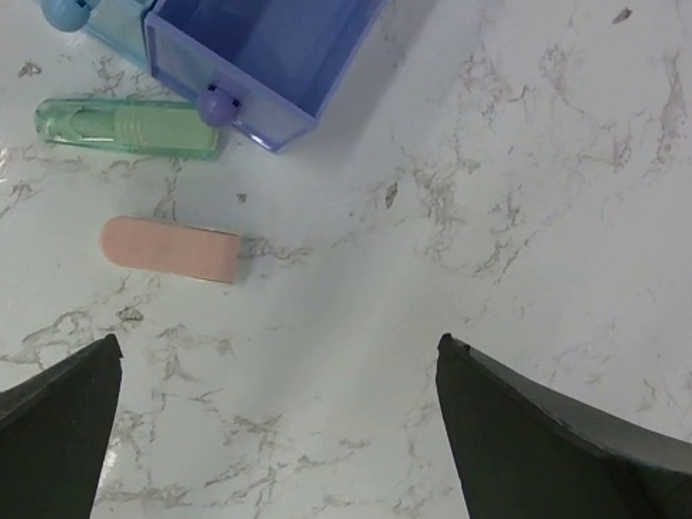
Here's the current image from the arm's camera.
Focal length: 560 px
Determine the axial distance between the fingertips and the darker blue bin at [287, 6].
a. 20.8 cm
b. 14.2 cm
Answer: a. 20.8 cm
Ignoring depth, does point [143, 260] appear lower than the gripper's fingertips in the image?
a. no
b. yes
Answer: a. no
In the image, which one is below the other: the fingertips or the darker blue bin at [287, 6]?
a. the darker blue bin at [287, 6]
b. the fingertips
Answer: b. the fingertips
